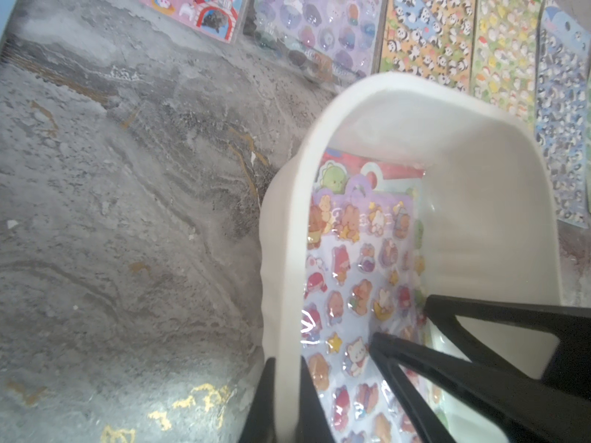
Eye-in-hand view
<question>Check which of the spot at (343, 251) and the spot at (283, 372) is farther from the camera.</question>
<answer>The spot at (343, 251)</answer>
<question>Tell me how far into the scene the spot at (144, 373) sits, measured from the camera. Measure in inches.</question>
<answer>About 4 in</answer>
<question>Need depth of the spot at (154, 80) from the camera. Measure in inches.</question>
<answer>About 5 in</answer>
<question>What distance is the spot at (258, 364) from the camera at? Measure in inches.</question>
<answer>About 5 in</answer>
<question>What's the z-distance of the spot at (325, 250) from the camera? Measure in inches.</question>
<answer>About 5 in</answer>
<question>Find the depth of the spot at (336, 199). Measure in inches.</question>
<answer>About 6 in</answer>
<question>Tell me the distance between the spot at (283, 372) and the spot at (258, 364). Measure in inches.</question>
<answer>About 3 in</answer>
